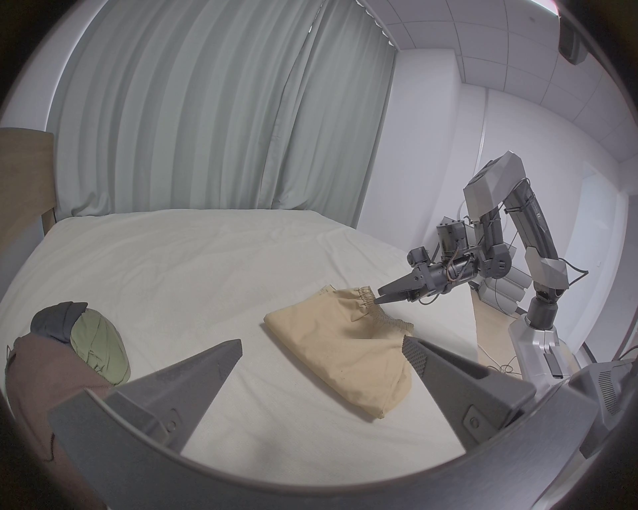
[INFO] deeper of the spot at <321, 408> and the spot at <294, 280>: the spot at <294, 280>
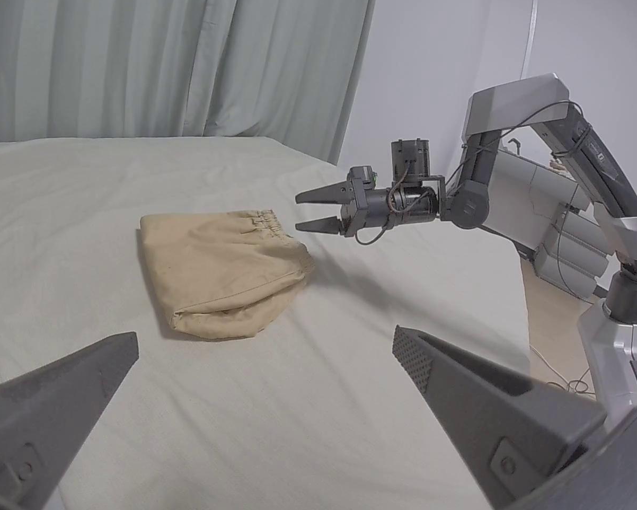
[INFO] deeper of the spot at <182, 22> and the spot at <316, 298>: the spot at <182, 22>
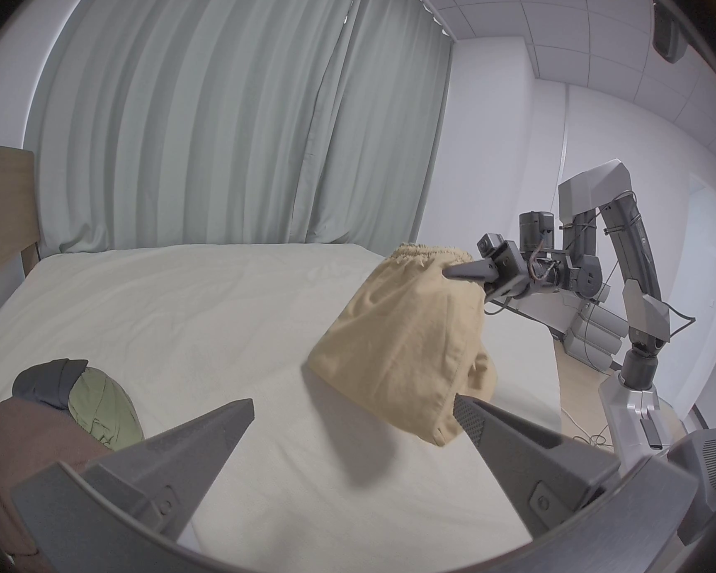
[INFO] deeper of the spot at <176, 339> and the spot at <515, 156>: the spot at <515, 156>
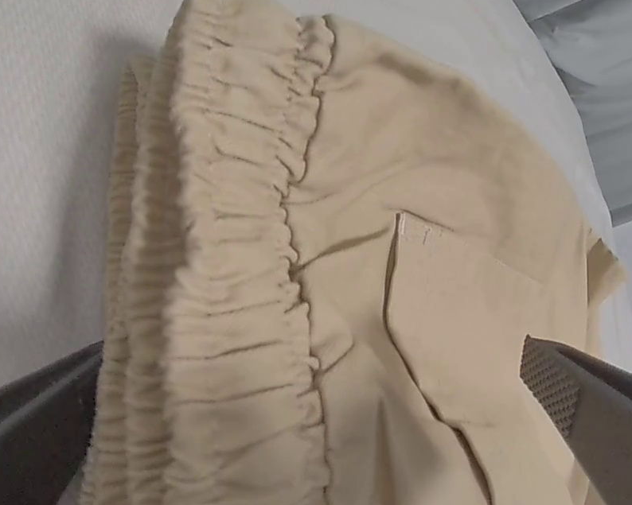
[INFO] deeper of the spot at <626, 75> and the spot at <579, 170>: the spot at <626, 75>
